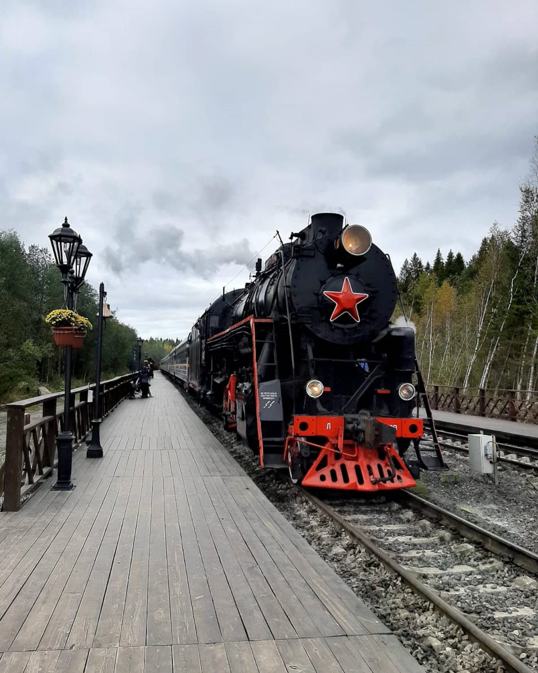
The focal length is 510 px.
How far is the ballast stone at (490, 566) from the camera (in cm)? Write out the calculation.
Opposite edges: (476, 566), (503, 563)
Physical size ≈ 21.3 cm
Size in pixels = √((503 − 476)² + (566 − 563)²) = 27 px
Depth = focal length × physical size / size in pixels = 510 × 21.3 / 27 = 402.3 cm
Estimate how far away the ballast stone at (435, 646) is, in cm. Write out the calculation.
Opposite edges: (422, 640), (445, 650)
Physical size ≈ 13.5 cm
Size in pixels = √((445 − 422)² + (650 − 640)²) = 25 px
Depth = focal length × physical size / size in pixels = 510 × 13.5 / 25 = 275.4 cm
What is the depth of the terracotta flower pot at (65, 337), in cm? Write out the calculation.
Opposite edges: (51, 329), (77, 329)
Physical size ≈ 28.9 cm
Size in pixels = 77 − 51 = 26 px
Depth = focal length × physical size / size in pixels = 510 × 28.9 / 26 = 566.9 cm
